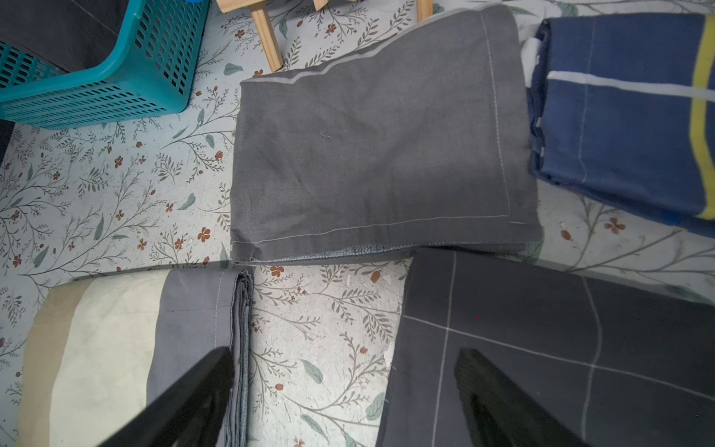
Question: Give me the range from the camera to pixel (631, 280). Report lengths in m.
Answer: about 0.187 metres

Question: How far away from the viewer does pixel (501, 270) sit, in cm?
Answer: about 19.0 centimetres

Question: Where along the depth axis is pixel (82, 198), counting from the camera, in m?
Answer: about 0.373 metres

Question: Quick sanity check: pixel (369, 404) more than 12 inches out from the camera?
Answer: no

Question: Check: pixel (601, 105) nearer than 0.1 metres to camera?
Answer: no

